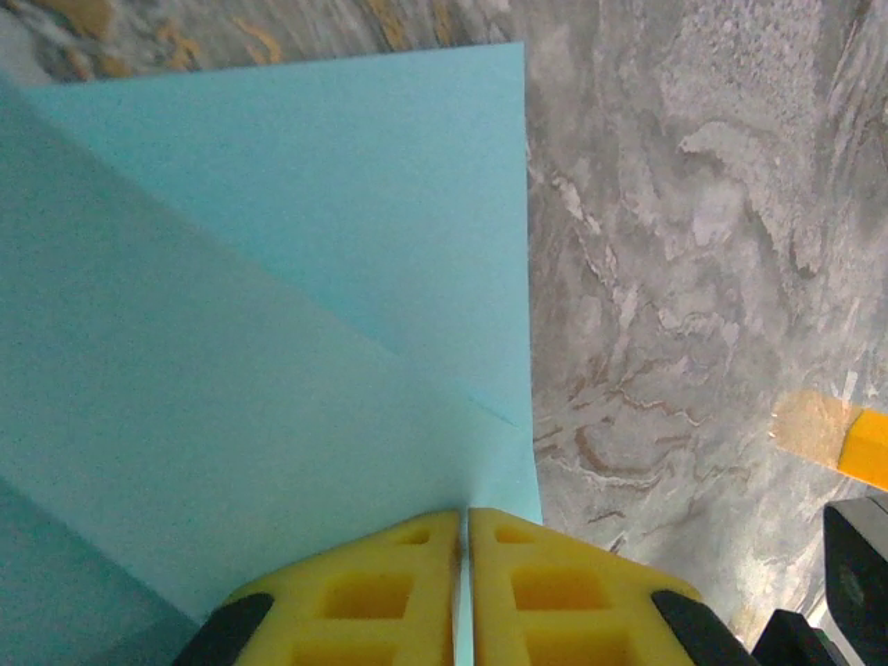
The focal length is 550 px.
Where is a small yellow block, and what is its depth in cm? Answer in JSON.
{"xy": [865, 451], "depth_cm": 32.8}
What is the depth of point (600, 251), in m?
0.10
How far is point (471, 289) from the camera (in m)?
0.08
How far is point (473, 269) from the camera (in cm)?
7.8
